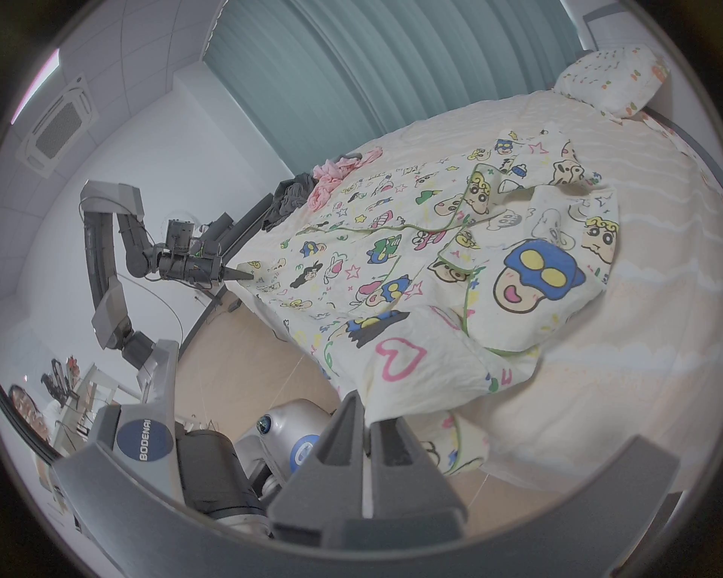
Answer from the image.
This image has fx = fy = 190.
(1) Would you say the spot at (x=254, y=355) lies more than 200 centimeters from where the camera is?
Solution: Nope.
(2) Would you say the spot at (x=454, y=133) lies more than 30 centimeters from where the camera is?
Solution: Yep.
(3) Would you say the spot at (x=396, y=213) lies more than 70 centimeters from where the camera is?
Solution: Nope.
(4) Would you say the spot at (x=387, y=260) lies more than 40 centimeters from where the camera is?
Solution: Nope.
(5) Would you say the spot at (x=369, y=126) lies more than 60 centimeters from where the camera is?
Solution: Yep.
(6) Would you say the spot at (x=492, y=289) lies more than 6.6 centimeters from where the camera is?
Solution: Yep.
